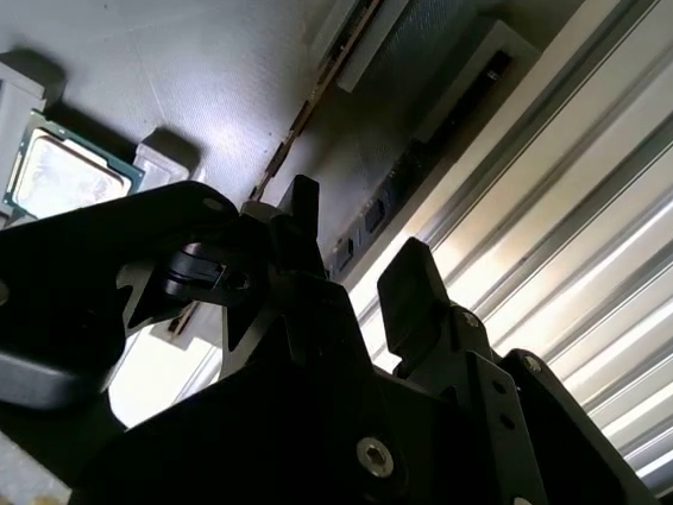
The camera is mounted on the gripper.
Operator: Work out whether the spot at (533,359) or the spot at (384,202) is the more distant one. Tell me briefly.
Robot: Farther: the spot at (384,202)
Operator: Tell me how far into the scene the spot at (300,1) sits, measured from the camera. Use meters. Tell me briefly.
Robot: Roughly 0.134 meters from the viewpoint.
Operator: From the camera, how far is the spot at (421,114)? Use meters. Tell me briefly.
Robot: Somewhere near 0.150 meters.
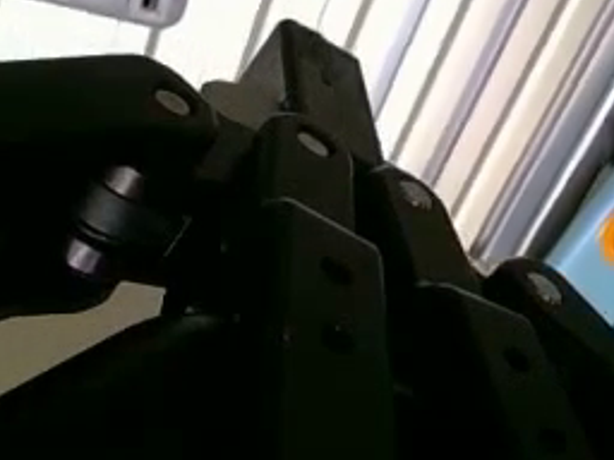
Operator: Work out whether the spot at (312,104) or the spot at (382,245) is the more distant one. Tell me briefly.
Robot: Farther: the spot at (312,104)
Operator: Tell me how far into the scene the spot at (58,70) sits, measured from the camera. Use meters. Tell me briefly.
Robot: Roughly 0.104 meters from the viewpoint.
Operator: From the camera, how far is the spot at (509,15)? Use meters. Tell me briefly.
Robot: Somewhere near 0.392 meters.
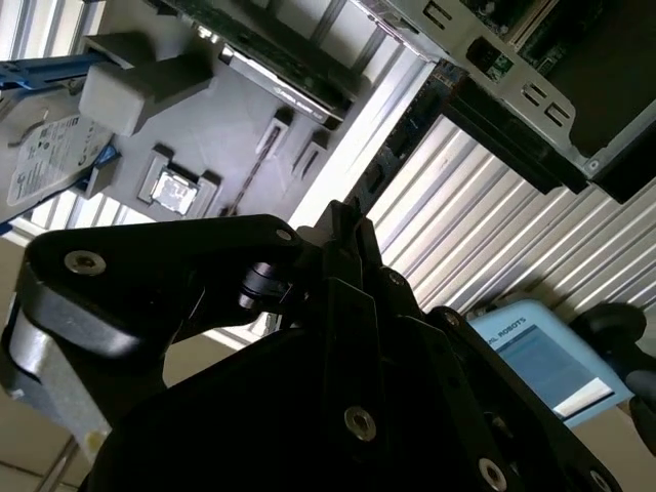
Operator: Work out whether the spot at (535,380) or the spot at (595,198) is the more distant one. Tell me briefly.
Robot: Farther: the spot at (535,380)
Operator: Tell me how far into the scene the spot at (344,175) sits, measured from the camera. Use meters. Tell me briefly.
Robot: Roughly 0.373 meters from the viewpoint.
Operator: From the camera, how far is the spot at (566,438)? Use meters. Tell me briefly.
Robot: Somewhere near 0.085 meters.
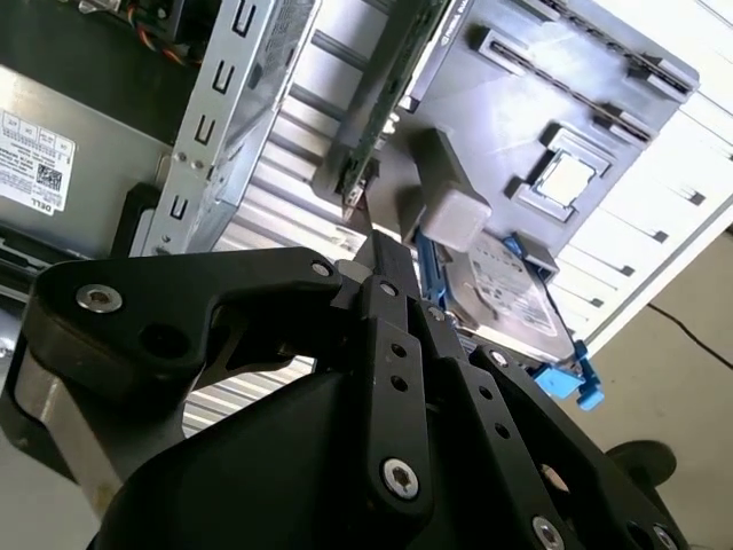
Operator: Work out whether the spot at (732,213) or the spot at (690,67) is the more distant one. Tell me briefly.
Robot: Farther: the spot at (732,213)
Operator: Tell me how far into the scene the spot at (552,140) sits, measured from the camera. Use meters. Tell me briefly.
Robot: Roughly 0.330 meters from the viewpoint.
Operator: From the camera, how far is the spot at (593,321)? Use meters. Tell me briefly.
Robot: Somewhere near 0.439 meters.
